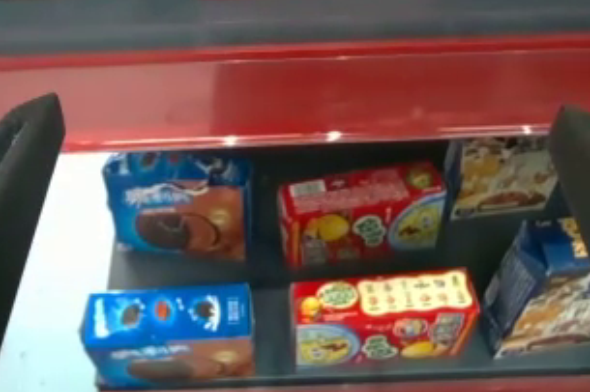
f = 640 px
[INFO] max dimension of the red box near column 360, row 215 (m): 0.152
